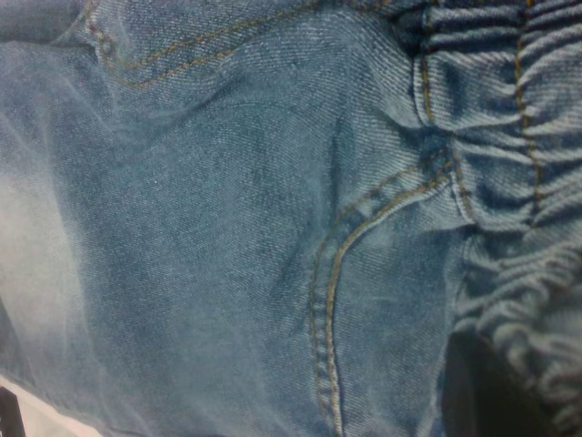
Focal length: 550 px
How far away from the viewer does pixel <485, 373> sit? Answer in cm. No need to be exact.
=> 10
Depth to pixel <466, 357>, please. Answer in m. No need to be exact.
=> 0.11
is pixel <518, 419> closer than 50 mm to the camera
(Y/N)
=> N
